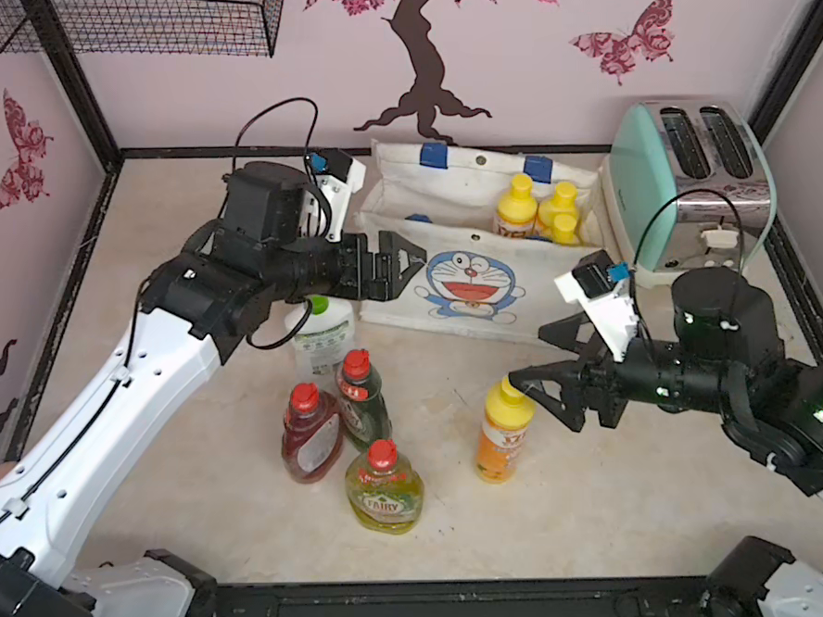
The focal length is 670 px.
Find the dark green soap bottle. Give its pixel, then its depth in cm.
(362, 406), 78.2 cm
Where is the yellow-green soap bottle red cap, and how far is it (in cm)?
(386, 489), 72.7 cm
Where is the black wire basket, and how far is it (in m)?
(185, 0), 0.815 m
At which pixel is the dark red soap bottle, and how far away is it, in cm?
(313, 433), 77.3 cm
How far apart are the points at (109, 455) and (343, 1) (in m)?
0.798
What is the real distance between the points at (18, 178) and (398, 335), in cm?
60.9
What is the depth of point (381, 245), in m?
0.653
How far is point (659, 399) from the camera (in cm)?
58.3
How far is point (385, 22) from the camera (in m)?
1.094
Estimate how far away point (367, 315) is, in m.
1.006
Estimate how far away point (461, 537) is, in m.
0.823
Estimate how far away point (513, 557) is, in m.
0.807
